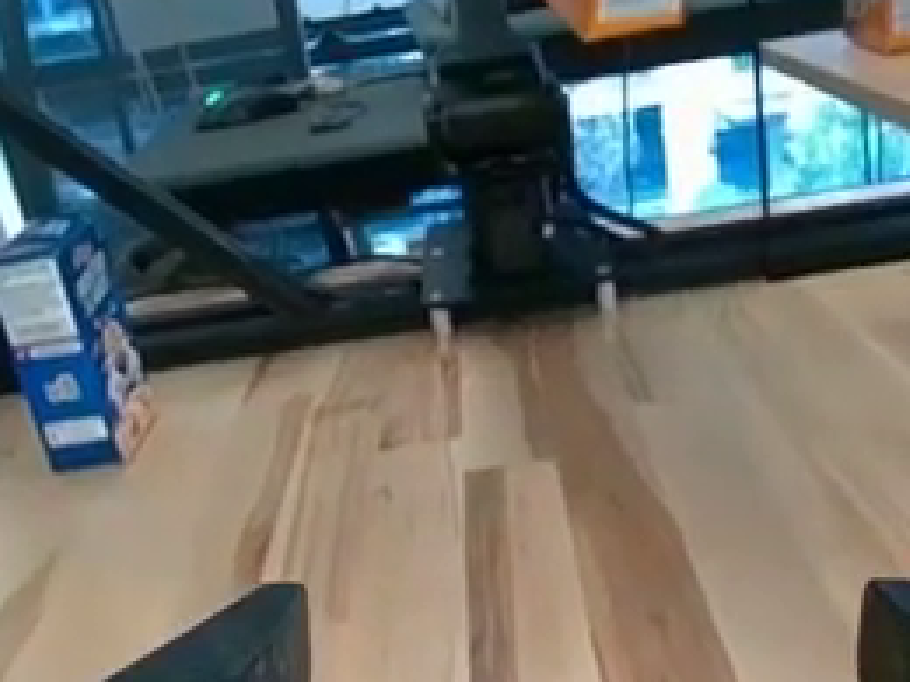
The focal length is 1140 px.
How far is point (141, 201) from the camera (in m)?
0.71
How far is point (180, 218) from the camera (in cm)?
71.4
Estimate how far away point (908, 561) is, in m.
0.42
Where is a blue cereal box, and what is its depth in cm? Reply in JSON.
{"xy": [61, 306], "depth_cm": 57.8}
